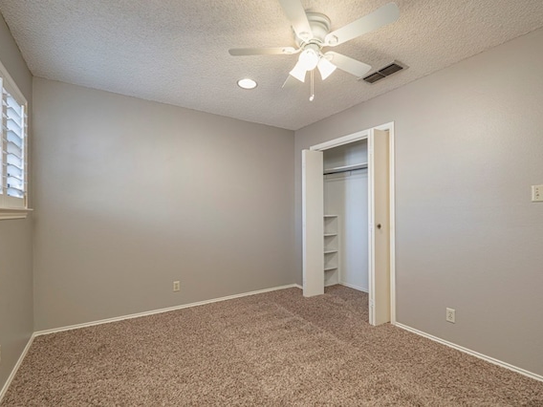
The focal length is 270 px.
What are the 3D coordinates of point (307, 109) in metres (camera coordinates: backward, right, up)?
(-3.39, 0.46, 1.19)

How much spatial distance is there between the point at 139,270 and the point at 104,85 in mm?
1987

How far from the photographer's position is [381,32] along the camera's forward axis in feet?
6.26

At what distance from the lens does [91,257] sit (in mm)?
2824

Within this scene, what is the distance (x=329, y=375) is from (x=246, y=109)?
2.93 meters

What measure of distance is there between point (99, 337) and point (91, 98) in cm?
237

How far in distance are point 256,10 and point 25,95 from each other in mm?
2141

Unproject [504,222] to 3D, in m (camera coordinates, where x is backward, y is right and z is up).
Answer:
(-2.02, 1.78, -0.14)

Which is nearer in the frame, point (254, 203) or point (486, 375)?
point (486, 375)

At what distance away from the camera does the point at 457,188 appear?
2300mm

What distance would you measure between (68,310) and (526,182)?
4110 millimetres

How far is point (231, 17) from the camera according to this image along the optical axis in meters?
1.77

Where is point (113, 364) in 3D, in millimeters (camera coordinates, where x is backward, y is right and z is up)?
(-2108, -1216, -1241)

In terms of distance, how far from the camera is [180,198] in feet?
10.9

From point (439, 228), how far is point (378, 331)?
115 centimetres

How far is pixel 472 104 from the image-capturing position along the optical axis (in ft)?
7.20

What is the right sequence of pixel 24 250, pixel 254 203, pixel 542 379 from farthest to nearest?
pixel 254 203
pixel 24 250
pixel 542 379

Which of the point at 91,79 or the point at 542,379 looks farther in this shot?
the point at 91,79

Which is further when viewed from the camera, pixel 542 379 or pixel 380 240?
pixel 380 240

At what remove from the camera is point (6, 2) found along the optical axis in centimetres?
168

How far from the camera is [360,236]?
4.07 metres

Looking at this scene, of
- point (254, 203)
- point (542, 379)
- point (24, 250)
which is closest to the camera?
point (542, 379)

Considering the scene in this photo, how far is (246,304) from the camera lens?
3408mm
